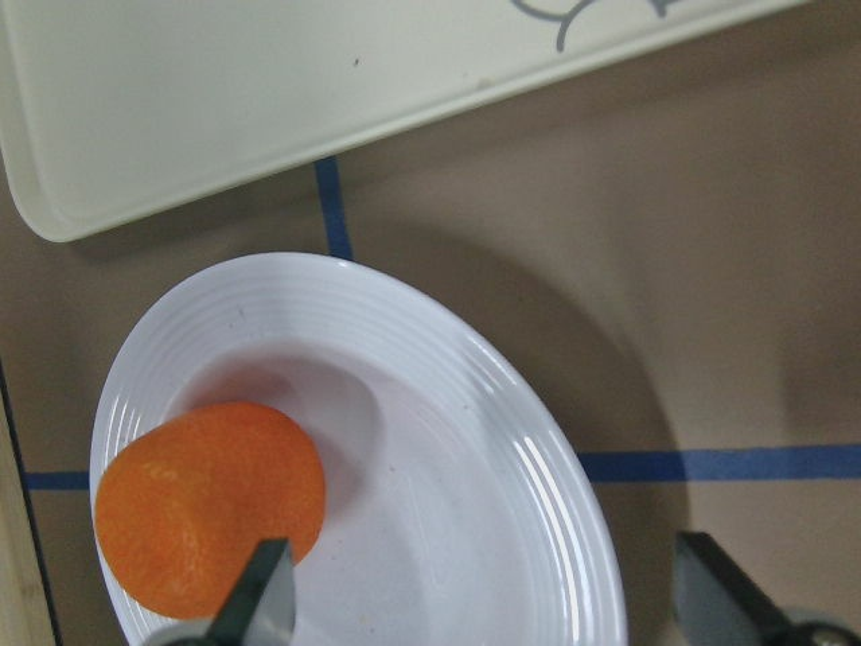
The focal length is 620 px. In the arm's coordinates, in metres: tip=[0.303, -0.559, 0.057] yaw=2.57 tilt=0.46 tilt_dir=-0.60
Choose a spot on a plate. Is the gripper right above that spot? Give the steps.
Plate: pixel (464, 534)
Where the gripper would land: (527, 502)
Offset right in the image ≈ -0.029 m
Offset up in the image ≈ -0.022 m
Image right, in the arm's axes = (cos(yaw), sin(yaw)) = (cos(2.57), sin(2.57)) = (-0.841, 0.541)
Image up, in the arm's axes = (-sin(yaw), cos(yaw)) = (-0.541, -0.841)
Move = offset right × image right + offset up × image up = -0.029 × (-0.841, 0.541) + (-0.022) × (-0.541, -0.841) = (0.036, 0.003) m
New position = tip + move = (0.303, -0.559) + (0.036, 0.003) = (0.339, -0.556) m
Length of the move = √(0.036² + 0.003²) = 0.036 m
Lined up (within 0.02 m)? 0.036 ≥ 0.02, so no
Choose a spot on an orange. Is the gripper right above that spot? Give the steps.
Orange: pixel (225, 478)
Where the gripper would land: (527, 502)
Offset right in the image ≈ -0.093 m
Offset up in the image ≈ 0.006 m
Image right, in the arm's axes = (cos(yaw), sin(yaw)) = (cos(2.57), sin(2.57)) = (-0.841, 0.541)
Image up, in the arm's axes = (-sin(yaw), cos(yaw)) = (-0.541, -0.841)
Move = offset right × image right + offset up × image up = -0.093 × (-0.841, 0.541) + 0.006 × (-0.541, -0.841) = (0.075, -0.055) m
New position = tip + move = (0.303, -0.559) + (0.075, -0.055) = (0.378, -0.614) m
Length of the move = √(0.075² + (-0.055)²) = 0.093 m
Lined up (within 0.02 m)? 0.093 ≥ 0.02, so no
